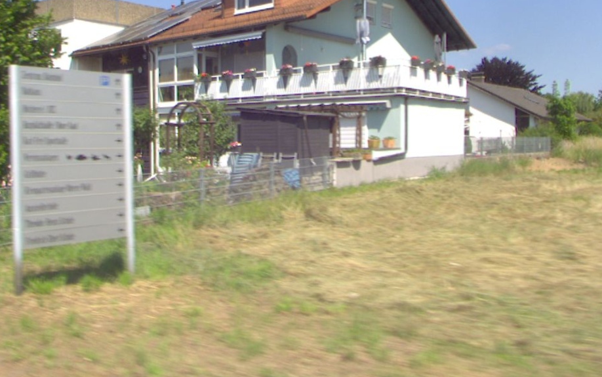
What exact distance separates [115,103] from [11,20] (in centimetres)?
677

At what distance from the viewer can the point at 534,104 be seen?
58.4 meters

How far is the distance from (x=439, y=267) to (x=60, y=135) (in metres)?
5.14

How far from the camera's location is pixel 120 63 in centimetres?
3278

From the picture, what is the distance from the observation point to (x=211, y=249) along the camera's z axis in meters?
10.1

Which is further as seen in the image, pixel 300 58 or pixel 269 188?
pixel 300 58

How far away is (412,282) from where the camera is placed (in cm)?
770

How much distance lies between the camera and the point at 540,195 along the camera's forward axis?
17.5m

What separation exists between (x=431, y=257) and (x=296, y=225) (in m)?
3.21

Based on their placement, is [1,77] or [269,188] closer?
[1,77]

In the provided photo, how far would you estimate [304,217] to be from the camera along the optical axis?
1228cm

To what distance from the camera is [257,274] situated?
812cm

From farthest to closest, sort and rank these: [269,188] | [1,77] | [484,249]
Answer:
1. [269,188]
2. [1,77]
3. [484,249]

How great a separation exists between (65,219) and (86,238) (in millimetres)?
334

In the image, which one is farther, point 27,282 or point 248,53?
point 248,53

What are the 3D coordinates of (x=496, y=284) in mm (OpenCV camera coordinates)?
(2213, 1042, 7705)

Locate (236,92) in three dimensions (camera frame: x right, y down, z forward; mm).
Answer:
(-2639, -3740, 25729)

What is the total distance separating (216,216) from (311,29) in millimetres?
16268

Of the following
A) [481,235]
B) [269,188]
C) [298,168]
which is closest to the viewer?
[481,235]

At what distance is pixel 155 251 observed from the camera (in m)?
9.67

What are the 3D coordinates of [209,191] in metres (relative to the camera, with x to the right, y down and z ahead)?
(-1.92, 0.05, 13.31)

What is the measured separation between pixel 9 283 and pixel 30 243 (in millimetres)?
680

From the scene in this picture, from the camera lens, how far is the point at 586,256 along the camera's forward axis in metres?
9.16
